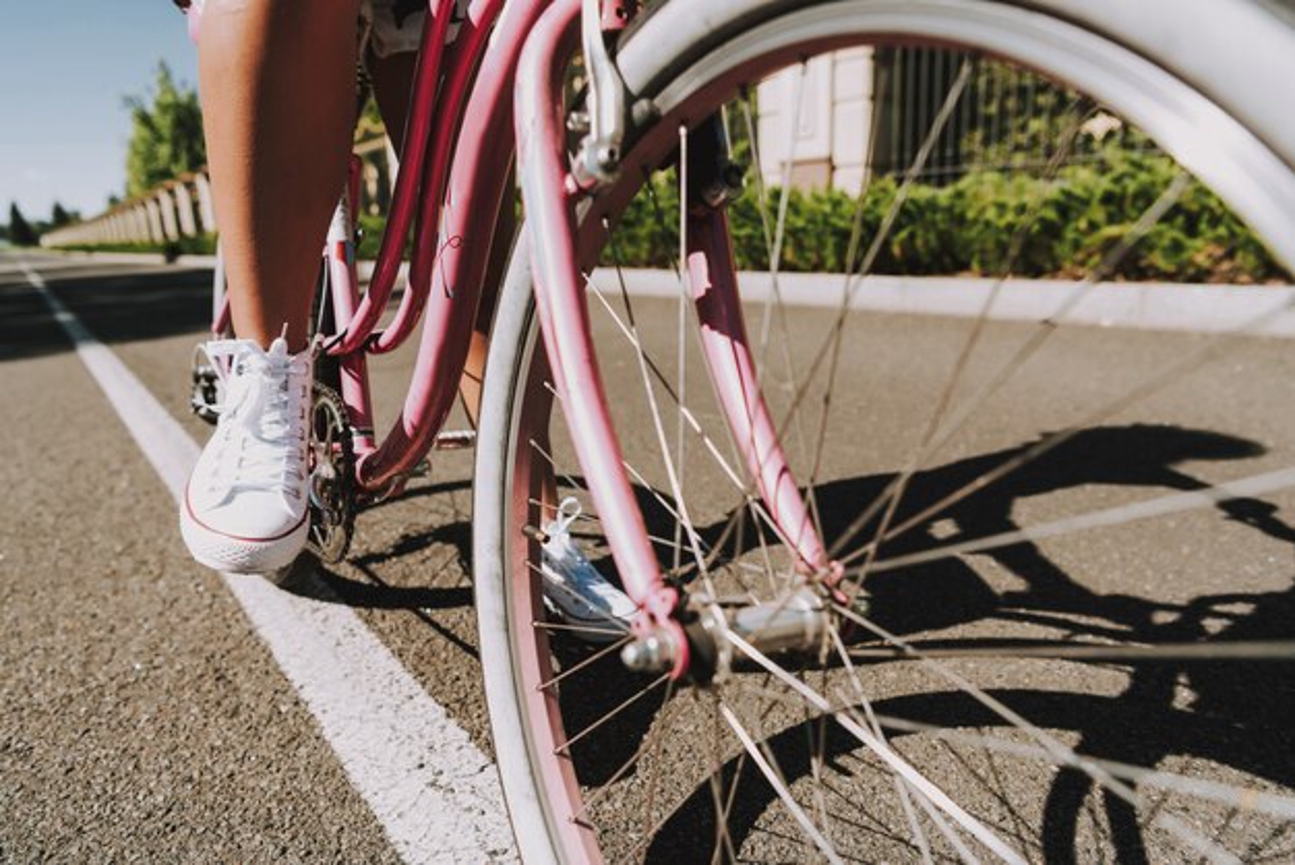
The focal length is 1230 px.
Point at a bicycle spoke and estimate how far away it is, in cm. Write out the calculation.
Pixel: (1074, 431)
Edge pixels: (842, 559), (1293, 303)
Size in pixels = √((1293 - 842)² + (559 - 303)²) = 519 px
True size ≈ 25.2 cm
Depth = focal length × true size / size in pixels = 1230 × 25.2 / 519 = 59.7 cm
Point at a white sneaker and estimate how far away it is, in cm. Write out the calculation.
Pixel: (253, 462)
Edge pixels: (238, 572), (276, 340)
Size in pixels = √((276 - 238)² + (572 - 340)²) = 235 px
True size ≈ 18.5 cm
Depth = focal length × true size / size in pixels = 1230 × 18.5 / 235 = 96.8 cm
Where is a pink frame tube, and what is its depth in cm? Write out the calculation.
Pixel: (745, 383)
Edge pixels: (691, 218), (803, 570)
Size in pixels = √((803 - 691)² + (570 - 218)²) = 369 px
True size ≈ 28.4 cm
Depth = focal length × true size / size in pixels = 1230 × 28.4 / 369 = 94.7 cm
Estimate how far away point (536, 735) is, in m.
0.831
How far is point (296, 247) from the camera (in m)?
1.013
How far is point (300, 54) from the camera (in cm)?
93.6
